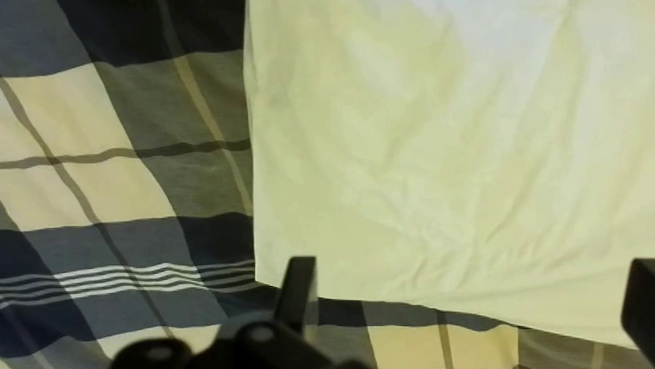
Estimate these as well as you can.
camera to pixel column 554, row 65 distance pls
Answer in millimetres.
Around 304 mm
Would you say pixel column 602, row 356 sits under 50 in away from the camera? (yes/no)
Yes
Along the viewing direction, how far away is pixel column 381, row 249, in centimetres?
Around 43.8 cm
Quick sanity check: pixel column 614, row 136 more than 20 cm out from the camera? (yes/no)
Yes
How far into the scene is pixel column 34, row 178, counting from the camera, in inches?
Around 20.6 in
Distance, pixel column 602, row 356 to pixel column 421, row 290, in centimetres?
Around 24.1 cm
